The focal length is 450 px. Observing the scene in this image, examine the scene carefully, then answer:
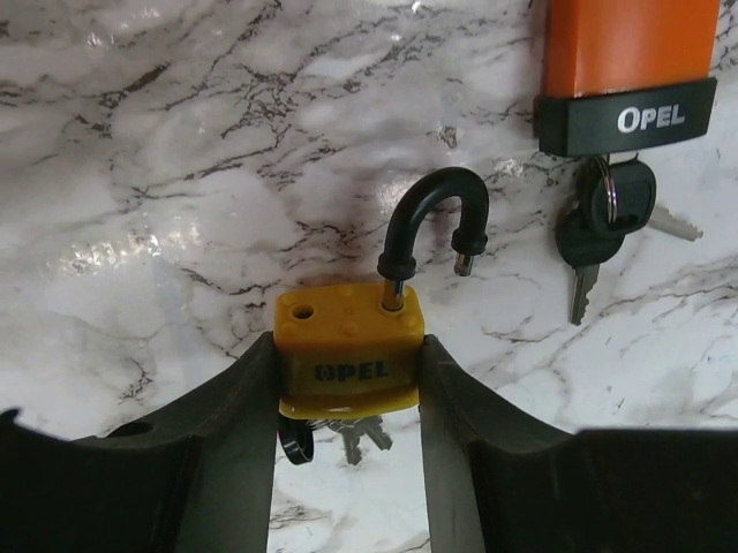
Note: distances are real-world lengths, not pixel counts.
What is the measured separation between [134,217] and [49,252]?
0.029 metres

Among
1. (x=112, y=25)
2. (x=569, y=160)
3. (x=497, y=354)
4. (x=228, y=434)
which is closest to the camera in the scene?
(x=228, y=434)

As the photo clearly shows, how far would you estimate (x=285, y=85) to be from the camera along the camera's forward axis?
0.406 ft

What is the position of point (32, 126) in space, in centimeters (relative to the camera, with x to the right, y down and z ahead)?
(-9.0, -4.1, 11.8)

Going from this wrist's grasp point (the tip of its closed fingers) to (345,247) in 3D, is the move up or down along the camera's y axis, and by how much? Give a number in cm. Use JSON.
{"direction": "up", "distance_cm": 3.0}

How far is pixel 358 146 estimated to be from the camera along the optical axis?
0.443 feet

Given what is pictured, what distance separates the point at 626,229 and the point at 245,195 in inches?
4.74

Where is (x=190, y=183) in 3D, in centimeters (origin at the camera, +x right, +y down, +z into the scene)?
(-5.3, -2.9, 13.2)

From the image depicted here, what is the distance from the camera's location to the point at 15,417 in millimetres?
160

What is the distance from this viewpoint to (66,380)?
15.6 centimetres

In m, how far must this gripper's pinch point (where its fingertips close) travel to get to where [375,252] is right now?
0.030

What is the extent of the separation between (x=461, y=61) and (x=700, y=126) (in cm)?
6.9

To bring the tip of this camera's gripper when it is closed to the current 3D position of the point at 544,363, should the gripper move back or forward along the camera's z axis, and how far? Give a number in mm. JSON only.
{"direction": "forward", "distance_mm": 41}

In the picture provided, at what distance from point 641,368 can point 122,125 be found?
221 mm

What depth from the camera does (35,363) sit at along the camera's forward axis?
0.497ft

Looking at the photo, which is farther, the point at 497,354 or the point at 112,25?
the point at 497,354

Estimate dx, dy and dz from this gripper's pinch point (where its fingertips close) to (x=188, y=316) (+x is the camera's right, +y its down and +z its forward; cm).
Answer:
(-5.6, -0.7, 0.3)

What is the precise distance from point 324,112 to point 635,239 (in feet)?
0.404

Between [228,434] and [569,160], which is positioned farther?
[569,160]

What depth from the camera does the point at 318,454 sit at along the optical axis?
0.194 meters

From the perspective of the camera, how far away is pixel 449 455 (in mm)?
88

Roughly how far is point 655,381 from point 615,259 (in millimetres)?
78

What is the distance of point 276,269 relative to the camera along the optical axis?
0.149m

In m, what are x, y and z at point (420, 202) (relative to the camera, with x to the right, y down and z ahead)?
(0.012, -0.020, 0.114)

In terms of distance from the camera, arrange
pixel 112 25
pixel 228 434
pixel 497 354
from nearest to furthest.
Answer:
pixel 228 434 < pixel 112 25 < pixel 497 354

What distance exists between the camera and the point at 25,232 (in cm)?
13.1
